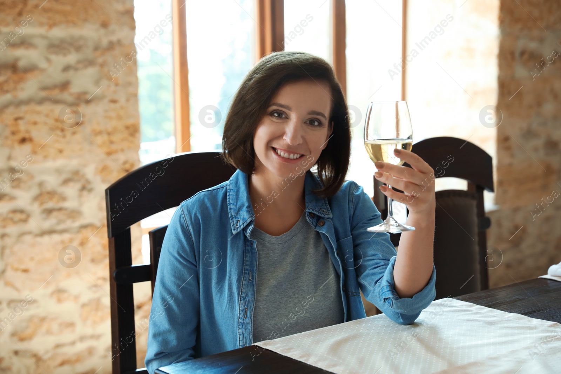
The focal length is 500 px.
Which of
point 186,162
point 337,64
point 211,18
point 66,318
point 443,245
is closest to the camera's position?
point 186,162

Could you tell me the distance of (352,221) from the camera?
4.25ft

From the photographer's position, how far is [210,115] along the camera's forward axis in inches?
96.7

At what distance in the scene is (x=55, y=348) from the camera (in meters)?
1.86

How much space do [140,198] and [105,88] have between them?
0.94 meters

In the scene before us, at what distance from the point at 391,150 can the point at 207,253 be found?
49 cm

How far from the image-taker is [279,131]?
1.20m

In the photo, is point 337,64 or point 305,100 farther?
point 337,64

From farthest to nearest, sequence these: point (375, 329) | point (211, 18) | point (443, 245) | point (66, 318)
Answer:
point (211, 18)
point (66, 318)
point (443, 245)
point (375, 329)

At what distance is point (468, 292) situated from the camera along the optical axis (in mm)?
1577

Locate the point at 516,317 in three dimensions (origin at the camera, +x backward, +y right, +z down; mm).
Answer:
(-962, 452, 251)

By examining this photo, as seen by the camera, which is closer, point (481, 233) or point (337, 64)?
point (481, 233)

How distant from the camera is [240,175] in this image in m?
1.26

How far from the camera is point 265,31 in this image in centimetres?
257

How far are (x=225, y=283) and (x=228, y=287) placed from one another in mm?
11

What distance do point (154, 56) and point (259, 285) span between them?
59.7 inches

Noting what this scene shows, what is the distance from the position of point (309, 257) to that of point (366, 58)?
6.64 feet

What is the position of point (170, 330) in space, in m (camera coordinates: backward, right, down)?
(-1.06, -0.23, 0.30)

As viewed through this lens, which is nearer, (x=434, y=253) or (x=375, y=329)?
(x=375, y=329)

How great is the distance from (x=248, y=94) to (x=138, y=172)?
1.11 feet

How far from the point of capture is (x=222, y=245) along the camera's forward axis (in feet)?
3.79

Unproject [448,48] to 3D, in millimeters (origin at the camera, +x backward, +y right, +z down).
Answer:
(-3047, 1023, -844)

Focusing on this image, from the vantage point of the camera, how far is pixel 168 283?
3.57ft
